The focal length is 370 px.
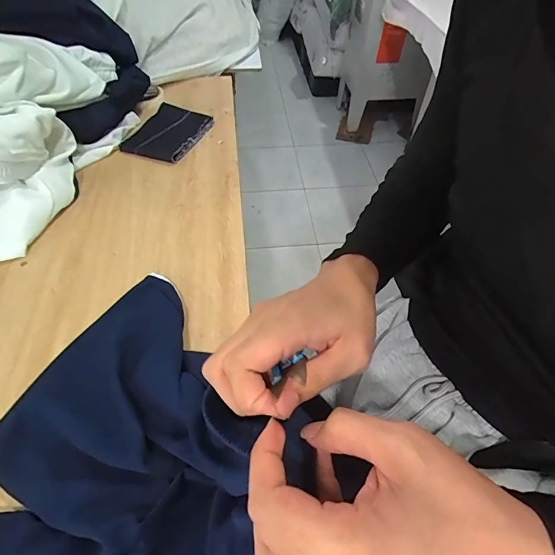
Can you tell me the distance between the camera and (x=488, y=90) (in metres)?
0.266

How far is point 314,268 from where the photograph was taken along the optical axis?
5.651 ft

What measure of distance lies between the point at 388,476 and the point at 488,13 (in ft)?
0.984

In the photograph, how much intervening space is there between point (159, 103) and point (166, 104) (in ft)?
0.106

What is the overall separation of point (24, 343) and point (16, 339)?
13 mm

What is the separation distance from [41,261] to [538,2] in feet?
2.115

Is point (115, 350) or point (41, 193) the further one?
point (41, 193)

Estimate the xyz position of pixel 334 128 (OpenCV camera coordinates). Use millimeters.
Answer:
(360, -947, 2353)

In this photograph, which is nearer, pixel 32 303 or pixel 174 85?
pixel 32 303

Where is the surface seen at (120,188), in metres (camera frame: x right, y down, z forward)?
(-0.291, -0.166, 0.690)

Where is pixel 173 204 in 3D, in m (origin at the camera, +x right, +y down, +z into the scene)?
(-0.185, -0.131, 0.662)

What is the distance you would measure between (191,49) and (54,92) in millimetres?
395

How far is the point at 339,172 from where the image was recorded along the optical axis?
207.4 centimetres

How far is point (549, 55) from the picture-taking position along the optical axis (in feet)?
0.785

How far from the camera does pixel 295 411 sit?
242 millimetres

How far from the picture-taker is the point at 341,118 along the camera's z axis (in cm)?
240.7

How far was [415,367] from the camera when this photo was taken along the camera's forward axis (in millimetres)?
377

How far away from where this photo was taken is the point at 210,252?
1.925 feet

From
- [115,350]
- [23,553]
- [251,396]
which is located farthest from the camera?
[115,350]

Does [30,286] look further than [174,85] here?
No

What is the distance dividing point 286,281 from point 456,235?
136.1 centimetres

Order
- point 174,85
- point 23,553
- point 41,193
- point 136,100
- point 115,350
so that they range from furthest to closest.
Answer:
point 174,85, point 136,100, point 41,193, point 115,350, point 23,553

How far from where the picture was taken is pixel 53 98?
0.654 meters
